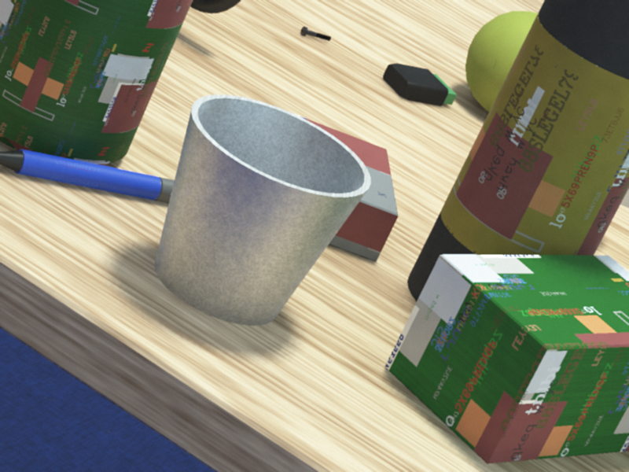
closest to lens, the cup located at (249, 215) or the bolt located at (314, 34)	The cup.
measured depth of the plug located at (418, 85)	144 cm.
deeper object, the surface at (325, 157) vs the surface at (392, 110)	The surface at (392, 110).
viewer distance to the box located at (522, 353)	106 cm.
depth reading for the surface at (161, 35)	115 cm.
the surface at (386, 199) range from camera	122 cm.
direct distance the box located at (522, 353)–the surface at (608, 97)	14 cm.
